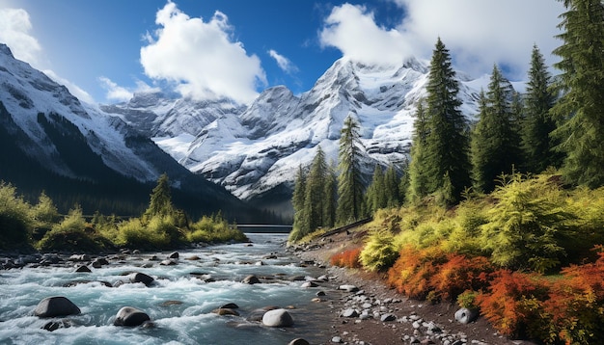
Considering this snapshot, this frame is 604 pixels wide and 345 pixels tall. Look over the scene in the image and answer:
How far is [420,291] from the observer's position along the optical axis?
13617 mm

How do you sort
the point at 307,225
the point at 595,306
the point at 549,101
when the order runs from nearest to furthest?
the point at 595,306, the point at 549,101, the point at 307,225

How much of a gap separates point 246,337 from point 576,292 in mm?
9616

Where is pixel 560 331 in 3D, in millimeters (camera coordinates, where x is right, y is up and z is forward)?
(6492, -3992, 8484)

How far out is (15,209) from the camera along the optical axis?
32.9 m

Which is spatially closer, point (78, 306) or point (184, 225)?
point (78, 306)

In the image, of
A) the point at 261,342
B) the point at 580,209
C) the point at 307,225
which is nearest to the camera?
the point at 261,342

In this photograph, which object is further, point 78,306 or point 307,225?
point 307,225

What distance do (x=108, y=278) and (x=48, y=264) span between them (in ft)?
28.4

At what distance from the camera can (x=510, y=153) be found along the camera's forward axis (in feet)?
126

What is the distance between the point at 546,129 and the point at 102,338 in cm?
4536

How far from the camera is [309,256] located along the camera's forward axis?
38.0 meters

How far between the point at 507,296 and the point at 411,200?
36064 millimetres

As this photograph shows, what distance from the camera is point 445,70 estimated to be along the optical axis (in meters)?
34.8

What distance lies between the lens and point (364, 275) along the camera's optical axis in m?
20.9

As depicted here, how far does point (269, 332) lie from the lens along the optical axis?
466 inches

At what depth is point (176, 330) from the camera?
39.5 ft

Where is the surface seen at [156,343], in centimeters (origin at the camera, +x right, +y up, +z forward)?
(-457, -539, 1062)

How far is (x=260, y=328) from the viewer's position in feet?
40.4

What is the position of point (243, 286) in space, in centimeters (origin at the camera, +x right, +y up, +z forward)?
(-350, -685, 2020)

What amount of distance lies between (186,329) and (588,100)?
2506 cm

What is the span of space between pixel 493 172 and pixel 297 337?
114 feet

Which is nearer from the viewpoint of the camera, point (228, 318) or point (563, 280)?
point (563, 280)
